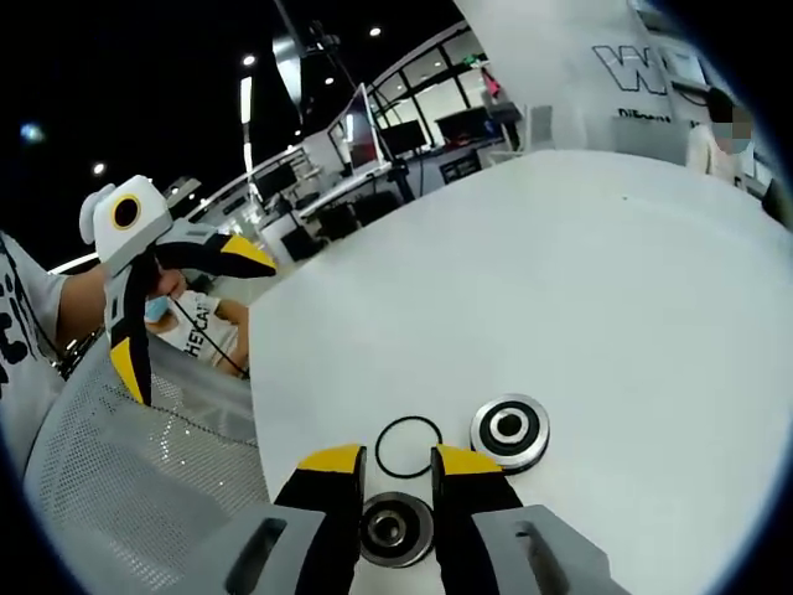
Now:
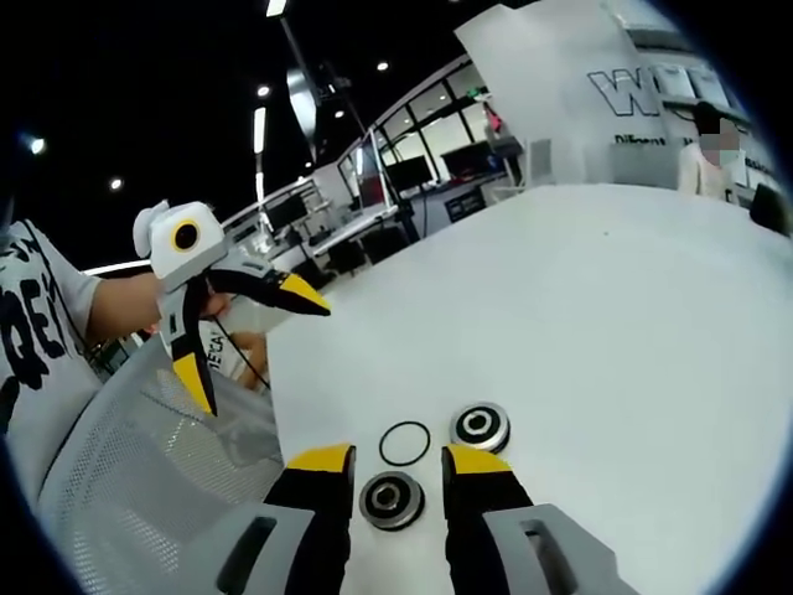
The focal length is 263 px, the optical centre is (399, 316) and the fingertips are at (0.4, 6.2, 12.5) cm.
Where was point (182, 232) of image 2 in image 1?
[122, 208]
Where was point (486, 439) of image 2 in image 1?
[522, 450]
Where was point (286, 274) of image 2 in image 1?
[232, 236]
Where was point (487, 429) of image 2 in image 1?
[523, 436]
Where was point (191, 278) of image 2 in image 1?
[135, 257]
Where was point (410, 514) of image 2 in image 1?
[422, 551]
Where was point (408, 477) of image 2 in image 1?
[415, 500]
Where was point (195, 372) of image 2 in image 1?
[128, 359]
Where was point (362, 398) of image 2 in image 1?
[353, 384]
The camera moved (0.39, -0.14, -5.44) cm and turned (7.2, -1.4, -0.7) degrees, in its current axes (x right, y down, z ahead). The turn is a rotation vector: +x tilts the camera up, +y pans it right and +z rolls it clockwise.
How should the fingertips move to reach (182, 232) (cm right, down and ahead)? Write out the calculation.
In image 1: (122, 208)
Lens distortion: too large to triangulate
Depth by eye ≈ 16.1 cm
Right of the camera ≈ -18.7 cm
Down from the camera ≈ -7.3 cm
From the fingertips = (right, down, depth) − fingertips = (-18.7, -7.3, 16.1) − (0.4, 6.2, 12.5) = (-19.1, -13.5, 3.6) cm
Would the fingertips close on that exact spot? no
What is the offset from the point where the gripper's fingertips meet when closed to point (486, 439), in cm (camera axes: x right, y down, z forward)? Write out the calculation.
In image 1: (522, 450)
Lens distortion: too large to triangulate
Depth by eye ≈ 14.8 cm
Right of the camera ≈ 5.6 cm
Down from the camera ≈ 7.9 cm
From the fingertips = (right, down, depth) − fingertips = (5.6, 7.9, 14.8) − (0.4, 6.2, 12.5) = (5.2, 1.7, 2.3) cm
Would the fingertips close on that exact spot? no
